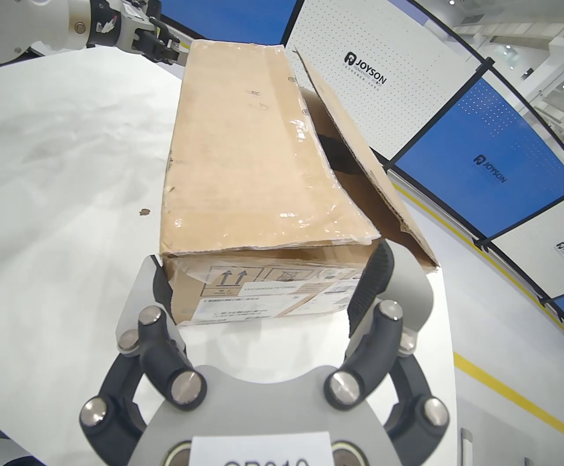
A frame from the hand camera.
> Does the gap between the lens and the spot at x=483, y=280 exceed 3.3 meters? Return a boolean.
False
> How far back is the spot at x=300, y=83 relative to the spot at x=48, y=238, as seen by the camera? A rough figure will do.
Approx. 1.8 meters.
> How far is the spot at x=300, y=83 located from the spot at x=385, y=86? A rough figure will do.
Approx. 0.8 meters.
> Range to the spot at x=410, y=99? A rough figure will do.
Approx. 1.8 meters.
